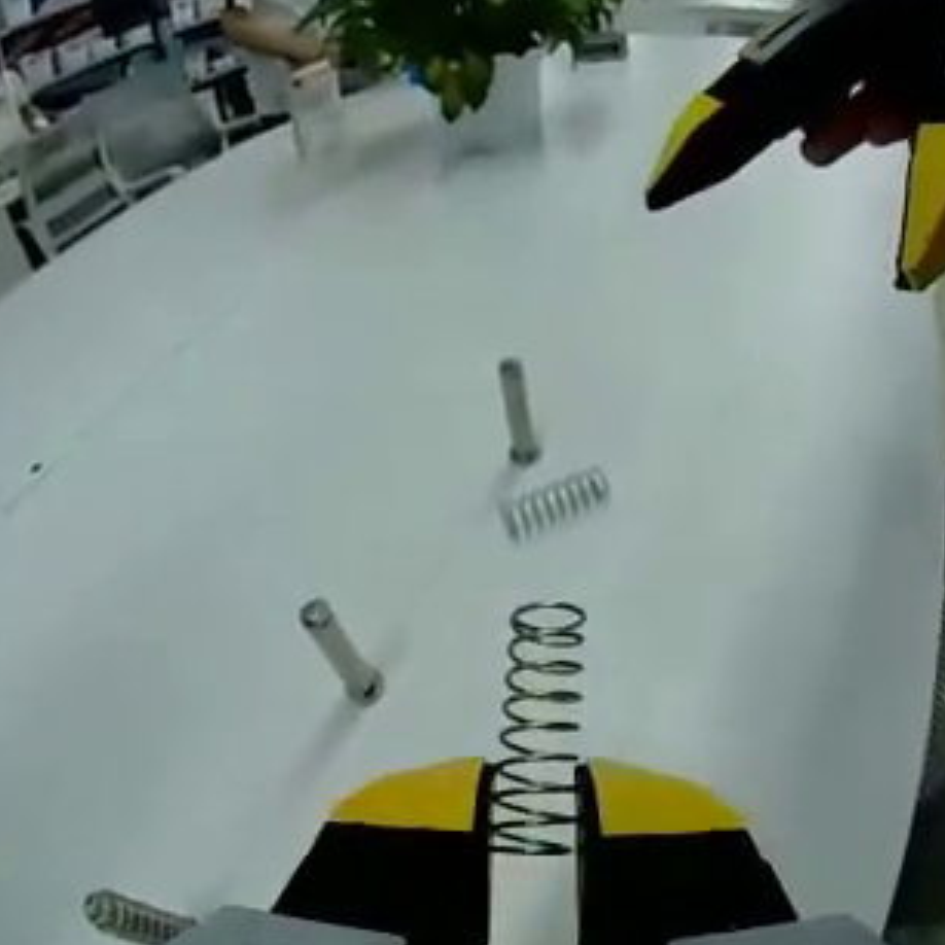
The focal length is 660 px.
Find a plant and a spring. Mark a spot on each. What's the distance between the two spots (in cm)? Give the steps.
Plant: at (433, 1), depth ~ 59.1 cm
Spring: at (572, 495), depth ~ 31.8 cm
Offset in the image plane ~ 54.9 cm
Depth offset = 59.1 - 31.8 = 27.3 cm
Distance = sqrt(offset in the image plane**2 + depth offset**2) = sqrt(54.9**2 + 27.3**2) = 61.3 cm
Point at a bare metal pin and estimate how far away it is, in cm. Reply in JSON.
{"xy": [359, 680], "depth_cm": 24.2}
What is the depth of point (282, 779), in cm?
22.5
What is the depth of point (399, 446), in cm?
36.4
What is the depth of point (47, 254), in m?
2.104
